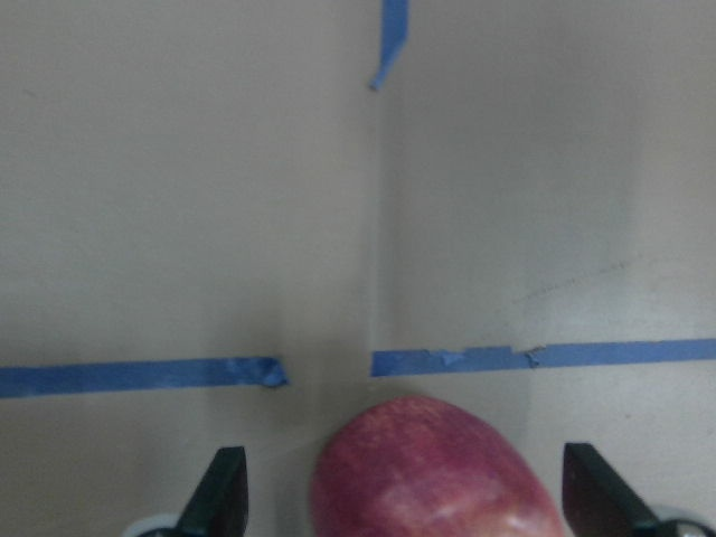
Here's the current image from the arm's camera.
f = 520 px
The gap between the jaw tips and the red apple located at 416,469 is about 0.8 centimetres.
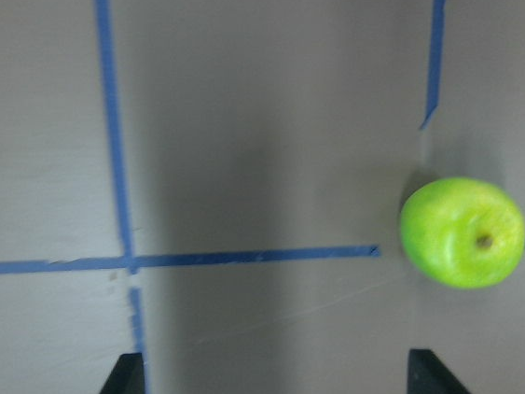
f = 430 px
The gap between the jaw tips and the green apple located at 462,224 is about 20.6 centimetres.
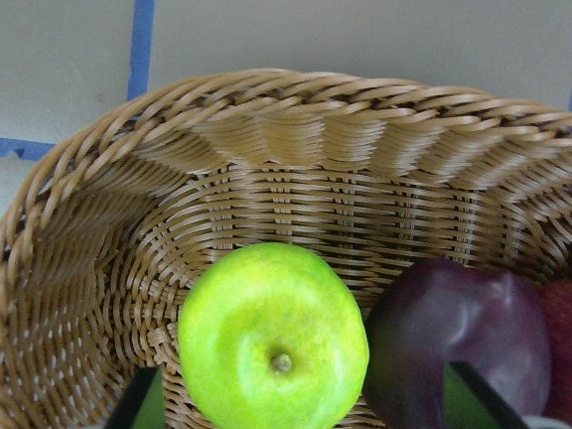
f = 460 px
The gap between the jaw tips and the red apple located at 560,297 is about 13.6 centimetres.
